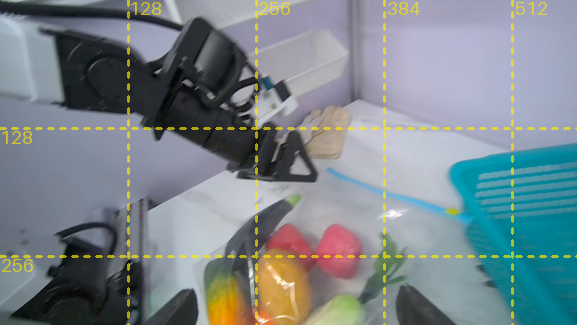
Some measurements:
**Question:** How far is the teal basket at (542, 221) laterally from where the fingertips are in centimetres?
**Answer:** Right: 36.5 centimetres

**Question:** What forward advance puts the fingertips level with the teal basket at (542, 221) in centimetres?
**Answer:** 18.9 centimetres

